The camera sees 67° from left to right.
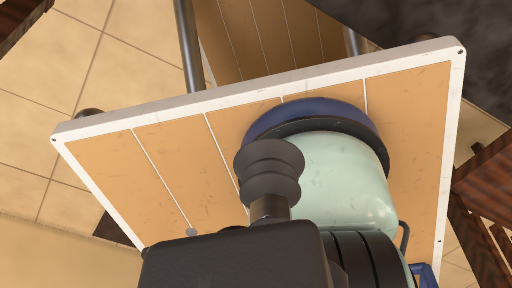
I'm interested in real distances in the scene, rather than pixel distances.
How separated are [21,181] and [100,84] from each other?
30.70 inches

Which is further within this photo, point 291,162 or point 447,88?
point 447,88

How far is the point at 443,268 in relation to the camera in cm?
252.6

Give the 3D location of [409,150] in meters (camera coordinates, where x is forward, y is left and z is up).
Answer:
(0.476, -0.187, -0.008)

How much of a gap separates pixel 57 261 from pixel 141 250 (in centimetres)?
175.5

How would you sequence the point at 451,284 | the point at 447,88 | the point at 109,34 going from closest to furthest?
the point at 447,88
the point at 109,34
the point at 451,284

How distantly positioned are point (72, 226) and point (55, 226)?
0.308 feet

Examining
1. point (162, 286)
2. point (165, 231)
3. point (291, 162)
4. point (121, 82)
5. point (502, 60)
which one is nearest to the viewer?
point (162, 286)

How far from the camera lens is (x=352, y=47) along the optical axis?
938 millimetres

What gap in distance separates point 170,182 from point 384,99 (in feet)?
0.930

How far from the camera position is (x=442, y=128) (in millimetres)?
453

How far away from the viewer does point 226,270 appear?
6.2 cm

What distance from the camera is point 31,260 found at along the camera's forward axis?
2.007 meters

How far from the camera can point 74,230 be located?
2.201m

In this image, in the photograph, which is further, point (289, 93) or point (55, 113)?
point (55, 113)

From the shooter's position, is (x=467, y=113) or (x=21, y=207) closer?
(x=467, y=113)

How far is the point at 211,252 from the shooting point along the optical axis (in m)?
0.065

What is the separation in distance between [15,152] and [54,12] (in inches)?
30.66

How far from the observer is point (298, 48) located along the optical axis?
1.299 metres

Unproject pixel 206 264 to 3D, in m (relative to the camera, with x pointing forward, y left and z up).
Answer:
(0.064, 0.008, -0.020)

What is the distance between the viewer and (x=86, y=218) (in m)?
2.129

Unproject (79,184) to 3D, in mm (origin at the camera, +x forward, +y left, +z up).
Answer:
(1944, 880, -202)

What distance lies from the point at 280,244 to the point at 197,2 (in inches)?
48.34
